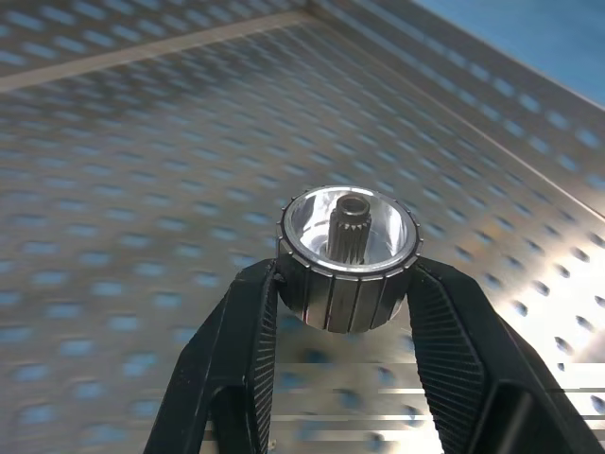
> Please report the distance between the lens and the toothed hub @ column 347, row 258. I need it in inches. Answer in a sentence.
From the lens, the toothed hub @ column 347, row 258 is about 3.6 inches away.
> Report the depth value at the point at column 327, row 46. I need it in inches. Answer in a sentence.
The point at column 327, row 46 appears at a camera distance of 10.4 inches.
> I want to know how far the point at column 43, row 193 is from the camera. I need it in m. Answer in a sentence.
Seen from the camera, the point at column 43, row 193 lies at a depth of 0.165 metres.
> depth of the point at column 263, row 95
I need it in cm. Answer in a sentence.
Seen from the camera, the point at column 263, row 95 lies at a depth of 22.6 centimetres.
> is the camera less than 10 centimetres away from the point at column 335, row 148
No.
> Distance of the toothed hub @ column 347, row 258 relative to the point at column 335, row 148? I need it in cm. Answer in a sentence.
The estimated distance from the toothed hub @ column 347, row 258 to the point at column 335, row 148 is 12.4 centimetres.
